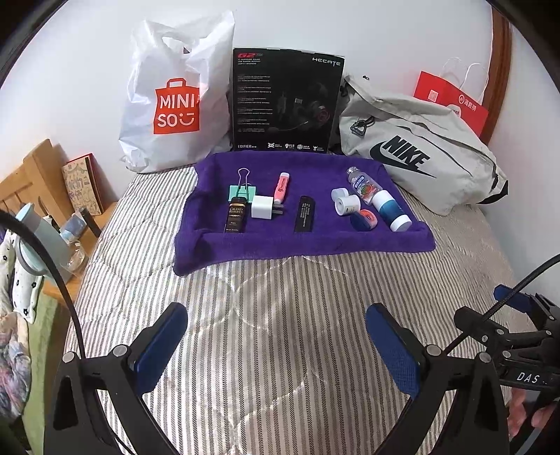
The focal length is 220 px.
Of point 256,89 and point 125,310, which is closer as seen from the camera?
point 125,310

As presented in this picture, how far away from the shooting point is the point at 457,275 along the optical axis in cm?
26.6

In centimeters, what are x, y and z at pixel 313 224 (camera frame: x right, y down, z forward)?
(5.3, -2.7, 30.9)

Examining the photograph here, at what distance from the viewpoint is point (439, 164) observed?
300 millimetres

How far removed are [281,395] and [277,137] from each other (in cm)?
44.8

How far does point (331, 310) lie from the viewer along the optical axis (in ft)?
0.76

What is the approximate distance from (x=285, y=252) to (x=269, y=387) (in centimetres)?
15.9

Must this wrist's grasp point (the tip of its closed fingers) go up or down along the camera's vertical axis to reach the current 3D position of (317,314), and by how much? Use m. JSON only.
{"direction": "down", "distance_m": 0.045}

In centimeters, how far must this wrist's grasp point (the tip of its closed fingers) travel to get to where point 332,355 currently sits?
12.1

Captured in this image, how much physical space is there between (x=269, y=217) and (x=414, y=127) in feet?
1.15

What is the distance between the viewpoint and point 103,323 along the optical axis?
0.19 meters

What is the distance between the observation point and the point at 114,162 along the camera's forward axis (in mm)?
491

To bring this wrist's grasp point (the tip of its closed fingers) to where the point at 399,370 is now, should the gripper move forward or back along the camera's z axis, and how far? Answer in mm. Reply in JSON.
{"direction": "back", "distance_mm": 64}

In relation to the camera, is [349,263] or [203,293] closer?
[203,293]

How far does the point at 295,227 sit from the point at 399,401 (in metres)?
0.26

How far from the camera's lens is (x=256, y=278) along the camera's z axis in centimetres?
25.4

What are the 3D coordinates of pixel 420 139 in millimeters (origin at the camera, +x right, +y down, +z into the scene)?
(280, -203, 314)

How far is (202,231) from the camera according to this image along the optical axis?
24.1 centimetres

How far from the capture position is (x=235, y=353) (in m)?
0.20

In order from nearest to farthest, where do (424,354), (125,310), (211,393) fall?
(424,354)
(211,393)
(125,310)

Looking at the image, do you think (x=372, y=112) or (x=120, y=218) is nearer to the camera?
(x=120, y=218)

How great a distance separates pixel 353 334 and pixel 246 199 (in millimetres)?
239

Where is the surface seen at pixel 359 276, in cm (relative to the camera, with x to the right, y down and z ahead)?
(10.8, 4.3, 26.3)

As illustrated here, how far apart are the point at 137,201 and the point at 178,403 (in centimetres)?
33.8

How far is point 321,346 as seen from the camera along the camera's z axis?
20.5 centimetres

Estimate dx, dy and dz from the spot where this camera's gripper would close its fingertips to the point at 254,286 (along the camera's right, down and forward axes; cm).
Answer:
(-2.6, 1.7, 11.7)

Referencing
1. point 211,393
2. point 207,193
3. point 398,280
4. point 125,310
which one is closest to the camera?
point 211,393
